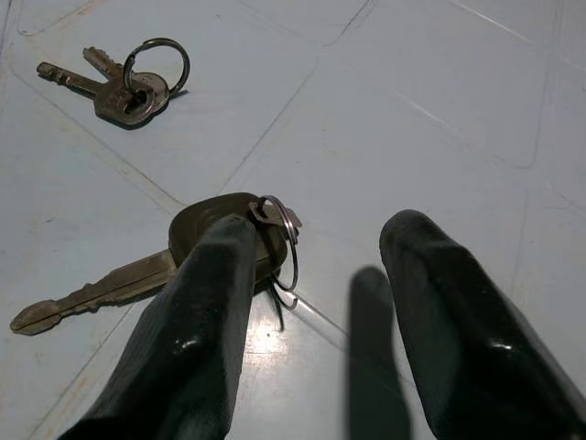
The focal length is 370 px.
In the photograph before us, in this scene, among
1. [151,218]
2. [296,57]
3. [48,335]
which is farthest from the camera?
[296,57]

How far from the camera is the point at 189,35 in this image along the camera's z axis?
0.168m

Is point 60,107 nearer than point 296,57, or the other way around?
point 60,107

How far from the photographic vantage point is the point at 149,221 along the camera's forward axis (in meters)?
0.118

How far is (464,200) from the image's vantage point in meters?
0.143

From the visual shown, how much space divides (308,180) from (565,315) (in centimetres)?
9.9

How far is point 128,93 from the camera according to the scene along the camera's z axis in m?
0.139

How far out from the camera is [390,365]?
0.348ft

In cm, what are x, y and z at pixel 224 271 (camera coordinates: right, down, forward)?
(-1.2, 1.1, 7.0)

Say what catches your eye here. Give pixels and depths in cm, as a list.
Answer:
- black-headed key [189, 222]: 11.0 cm

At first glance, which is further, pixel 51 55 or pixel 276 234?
pixel 51 55

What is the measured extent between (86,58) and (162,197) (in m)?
0.075

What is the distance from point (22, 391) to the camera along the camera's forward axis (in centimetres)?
9.0

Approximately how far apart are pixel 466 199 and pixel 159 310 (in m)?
0.124

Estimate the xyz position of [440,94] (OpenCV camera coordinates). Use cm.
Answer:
(7.2, -5.8, 17.6)

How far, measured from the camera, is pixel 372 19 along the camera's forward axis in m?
0.200

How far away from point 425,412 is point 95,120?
0.139 m

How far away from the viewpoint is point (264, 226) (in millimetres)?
118
